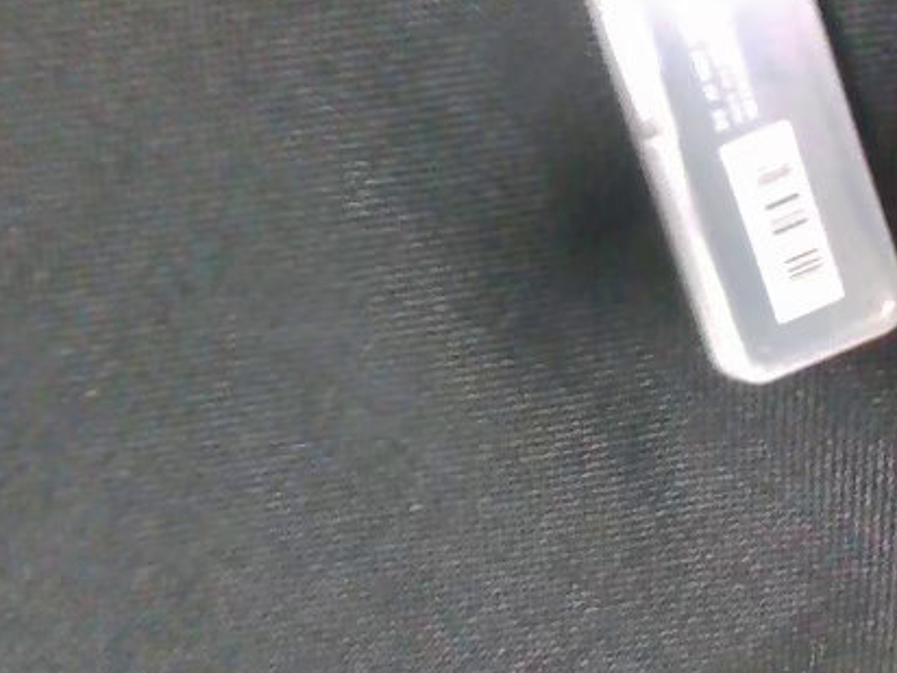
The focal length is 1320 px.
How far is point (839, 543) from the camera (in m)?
0.265
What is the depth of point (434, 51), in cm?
23.7
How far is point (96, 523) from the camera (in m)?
0.254
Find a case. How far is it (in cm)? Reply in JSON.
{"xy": [728, 125], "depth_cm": 23.4}
